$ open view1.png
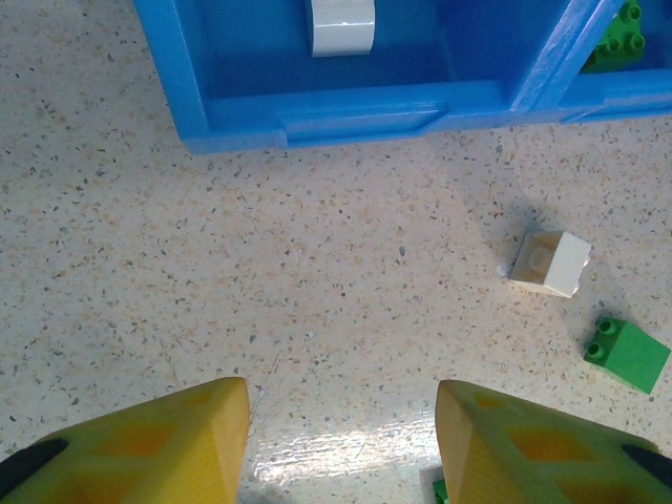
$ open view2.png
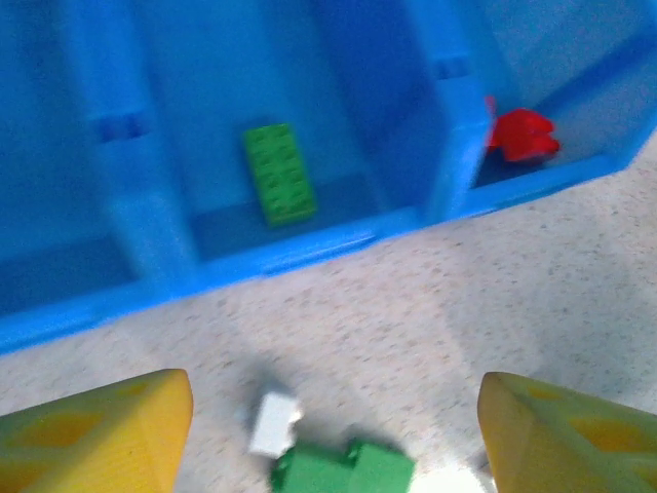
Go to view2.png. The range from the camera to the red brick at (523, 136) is 0.273 m.
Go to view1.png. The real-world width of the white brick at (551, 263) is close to 0.035 m.
